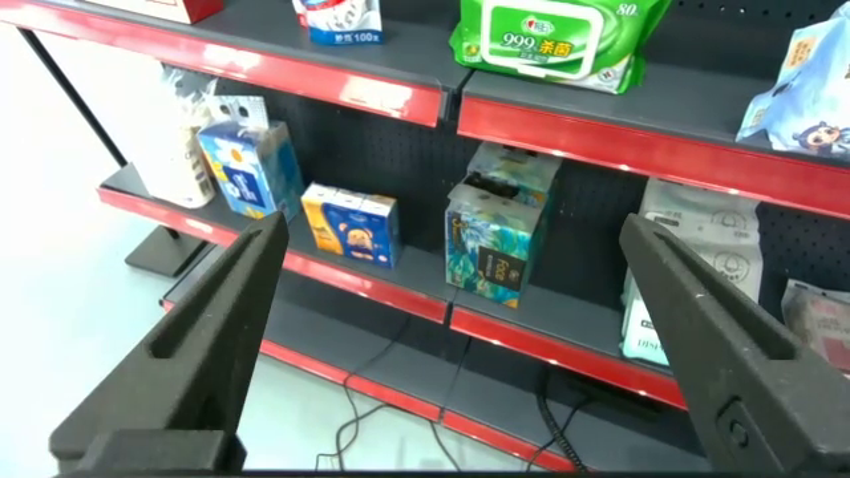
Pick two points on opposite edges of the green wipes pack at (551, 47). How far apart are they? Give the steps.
Real span ≈ 19.7 cm
Edges: (450, 47), (642, 47)
Span in pixels = 642 - 450 = 192 px
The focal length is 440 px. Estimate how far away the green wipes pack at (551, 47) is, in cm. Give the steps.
Depth = focal length × real span / span in pixels = 440 × 19.7 / 192 = 45.1 cm
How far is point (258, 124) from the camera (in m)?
0.74
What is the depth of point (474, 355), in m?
1.03
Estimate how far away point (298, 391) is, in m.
1.17
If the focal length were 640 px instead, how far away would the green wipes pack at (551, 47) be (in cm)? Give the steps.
Depth = focal length × real span / span in pixels = 640 × 19.7 / 192 = 65.7 cm
